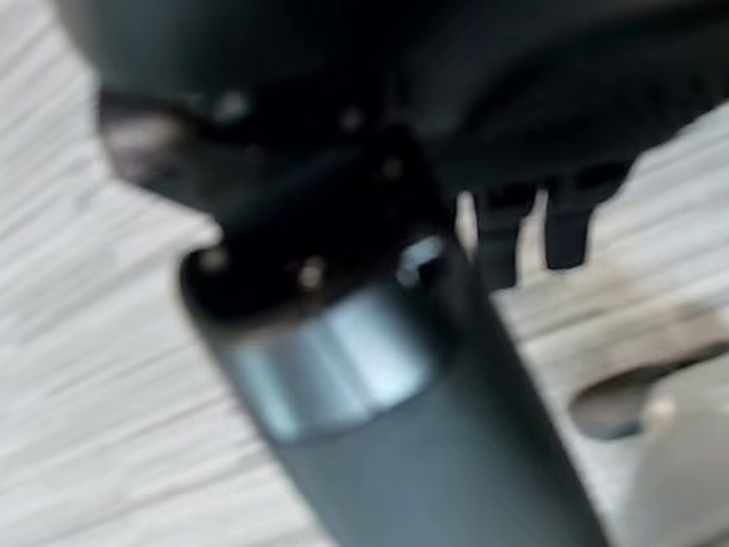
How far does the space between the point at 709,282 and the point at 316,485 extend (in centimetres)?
59.7

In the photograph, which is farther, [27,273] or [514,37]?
[27,273]

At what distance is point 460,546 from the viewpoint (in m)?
0.07

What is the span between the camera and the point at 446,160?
79mm

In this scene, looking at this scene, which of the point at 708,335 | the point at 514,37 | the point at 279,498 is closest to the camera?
the point at 514,37

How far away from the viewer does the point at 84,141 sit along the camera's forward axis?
2.722ft

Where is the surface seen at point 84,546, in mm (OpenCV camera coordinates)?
(-479, 468, 812)

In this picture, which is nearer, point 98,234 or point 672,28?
point 672,28

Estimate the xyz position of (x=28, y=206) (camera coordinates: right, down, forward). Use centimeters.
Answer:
(-59.3, -11.7, 86.4)

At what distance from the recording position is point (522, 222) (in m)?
0.13

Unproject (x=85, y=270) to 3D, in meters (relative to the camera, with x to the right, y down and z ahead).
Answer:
(-0.473, -0.004, 0.822)

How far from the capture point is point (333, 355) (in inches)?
2.24

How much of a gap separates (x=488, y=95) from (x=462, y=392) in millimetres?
39

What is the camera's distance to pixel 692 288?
516 mm

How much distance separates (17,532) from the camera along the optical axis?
0.86m

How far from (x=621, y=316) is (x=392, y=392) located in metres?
0.57

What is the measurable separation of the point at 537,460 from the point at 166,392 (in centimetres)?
79.9

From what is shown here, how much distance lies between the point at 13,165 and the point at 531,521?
106.6 centimetres

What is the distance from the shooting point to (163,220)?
77.6 centimetres

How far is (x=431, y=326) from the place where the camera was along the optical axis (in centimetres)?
5.9

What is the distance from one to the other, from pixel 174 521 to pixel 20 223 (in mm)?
585

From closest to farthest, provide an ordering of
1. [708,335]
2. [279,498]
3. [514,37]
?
[514,37]
[708,335]
[279,498]

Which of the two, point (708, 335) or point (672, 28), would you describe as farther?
point (708, 335)
